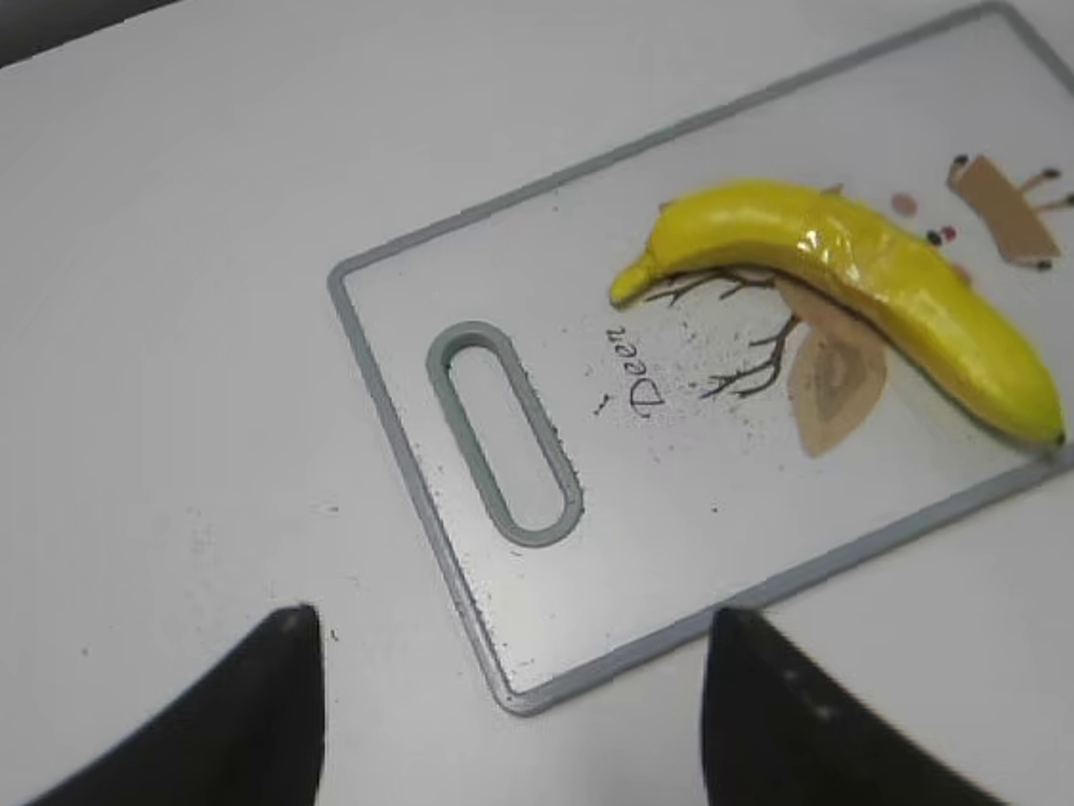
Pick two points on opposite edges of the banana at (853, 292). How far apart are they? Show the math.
Actual size ≈ 15.7 cm
Edge pixels: (655, 227), (1036, 353)
Size in the image = √((1036 - 655)² + (353 - 227)²) = 401 px
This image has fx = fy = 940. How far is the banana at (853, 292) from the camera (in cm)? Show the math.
Distance from the camera = focal length × actual size / size in the image = 940 × 15.7 / 401 = 36.8 cm
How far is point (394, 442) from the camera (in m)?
0.41
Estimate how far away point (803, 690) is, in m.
0.10
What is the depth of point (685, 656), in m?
0.37
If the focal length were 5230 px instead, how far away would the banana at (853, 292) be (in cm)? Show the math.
Distance from the camera = focal length × actual size / size in the image = 5230 × 15.7 / 401 = 204.8 cm
